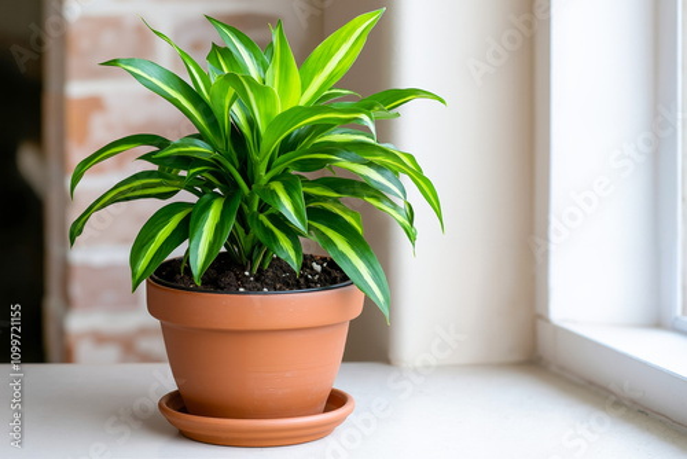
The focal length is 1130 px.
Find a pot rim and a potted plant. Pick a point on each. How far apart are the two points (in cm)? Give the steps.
Pot rim: pixel (241, 293), depth: about 78.8 cm
Potted plant: pixel (260, 228), depth: about 79.8 cm
Difference in the image plane: about 4.7 cm
Depth difference = 79.8 - 78.8 = 1.0 cm
Straight-line distance = sqrt(difference in the image plane^2 + depth difference^2) = sqrt(4.7^2 + 1.0^2) = 4.8 cm
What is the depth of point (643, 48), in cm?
99.4
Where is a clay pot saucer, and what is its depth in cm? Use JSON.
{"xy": [257, 426], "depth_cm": 79.1}
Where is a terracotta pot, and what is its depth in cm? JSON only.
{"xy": [254, 348], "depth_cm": 79.3}
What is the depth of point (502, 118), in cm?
105.1
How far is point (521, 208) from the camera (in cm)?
105.6
